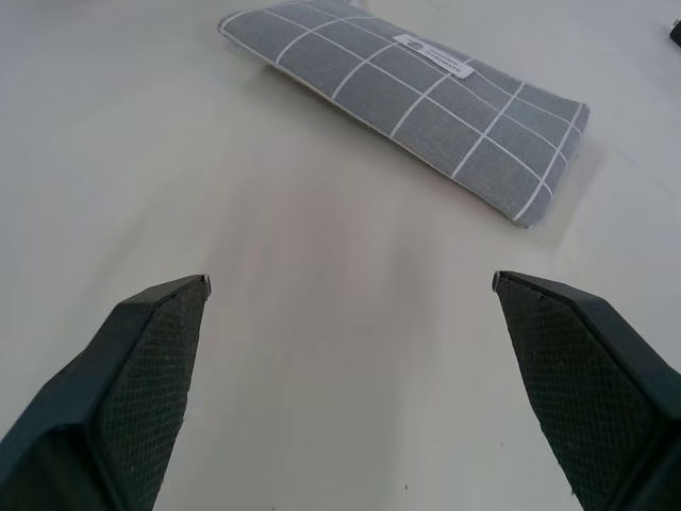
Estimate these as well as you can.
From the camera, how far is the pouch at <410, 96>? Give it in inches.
About 8.7 inches
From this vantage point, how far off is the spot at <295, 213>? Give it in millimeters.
About 202 millimeters
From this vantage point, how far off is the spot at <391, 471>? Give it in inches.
About 5.5 inches
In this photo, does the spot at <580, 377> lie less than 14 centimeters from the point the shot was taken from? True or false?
True
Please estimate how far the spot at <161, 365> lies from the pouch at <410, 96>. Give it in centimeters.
About 19.4 centimeters
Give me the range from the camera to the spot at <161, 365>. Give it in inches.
About 2.9 inches
